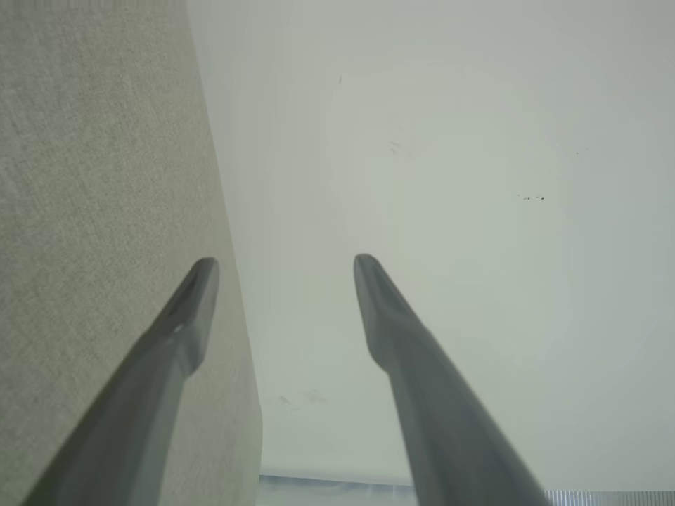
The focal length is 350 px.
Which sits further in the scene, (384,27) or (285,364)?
(285,364)

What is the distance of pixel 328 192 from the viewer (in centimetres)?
63.5

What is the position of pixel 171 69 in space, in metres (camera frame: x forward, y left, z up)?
(0.254, 0.131, 0.145)

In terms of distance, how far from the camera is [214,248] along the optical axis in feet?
1.171

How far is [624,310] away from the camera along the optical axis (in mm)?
815

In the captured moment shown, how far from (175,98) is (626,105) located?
2.180 ft

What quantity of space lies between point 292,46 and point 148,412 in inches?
21.91

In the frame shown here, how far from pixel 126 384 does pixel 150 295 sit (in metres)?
0.187

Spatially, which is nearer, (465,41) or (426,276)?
(465,41)

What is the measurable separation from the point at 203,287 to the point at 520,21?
0.609 meters

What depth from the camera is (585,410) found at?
3.126 ft

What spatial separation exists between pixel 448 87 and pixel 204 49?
1.250ft

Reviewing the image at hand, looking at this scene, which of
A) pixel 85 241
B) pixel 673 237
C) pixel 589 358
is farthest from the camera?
pixel 589 358

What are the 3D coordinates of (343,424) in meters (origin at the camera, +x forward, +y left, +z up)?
(1.076, -0.015, -0.529)

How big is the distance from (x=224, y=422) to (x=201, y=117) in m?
0.338

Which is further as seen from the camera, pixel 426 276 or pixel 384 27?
pixel 426 276

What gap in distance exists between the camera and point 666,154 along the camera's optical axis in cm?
60.6

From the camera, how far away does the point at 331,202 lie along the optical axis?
25.46 inches

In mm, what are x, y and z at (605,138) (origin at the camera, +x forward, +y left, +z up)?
(590, -438, 188)

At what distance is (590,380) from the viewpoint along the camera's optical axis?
0.934m

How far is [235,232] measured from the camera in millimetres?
675

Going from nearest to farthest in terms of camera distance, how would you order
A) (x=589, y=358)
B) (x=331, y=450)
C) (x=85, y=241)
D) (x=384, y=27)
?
1. (x=85, y=241)
2. (x=384, y=27)
3. (x=589, y=358)
4. (x=331, y=450)

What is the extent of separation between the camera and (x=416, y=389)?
0.069 metres
